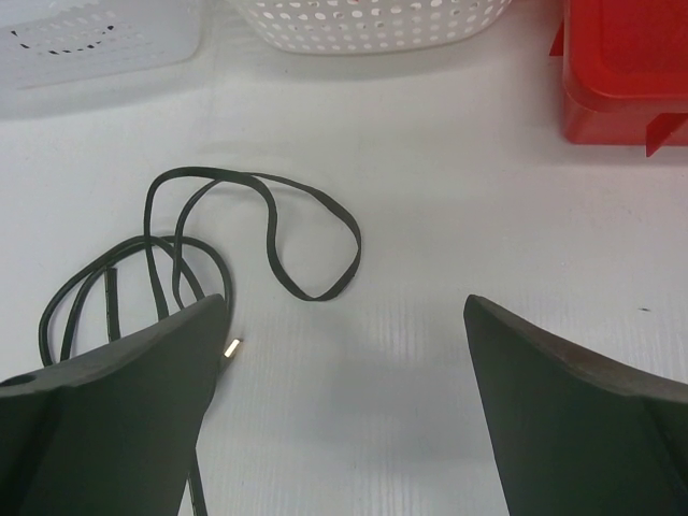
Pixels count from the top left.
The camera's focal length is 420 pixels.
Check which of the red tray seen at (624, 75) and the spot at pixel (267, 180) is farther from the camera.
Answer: The spot at pixel (267, 180)
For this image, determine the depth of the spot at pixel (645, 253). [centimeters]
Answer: 23.7 centimeters
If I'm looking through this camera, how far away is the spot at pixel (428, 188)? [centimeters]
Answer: 27.4 centimeters
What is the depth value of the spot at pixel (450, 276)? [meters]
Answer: 0.257 meters
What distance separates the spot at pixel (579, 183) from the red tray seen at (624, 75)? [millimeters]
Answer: 80 millimeters
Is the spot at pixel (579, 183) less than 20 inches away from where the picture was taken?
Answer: Yes
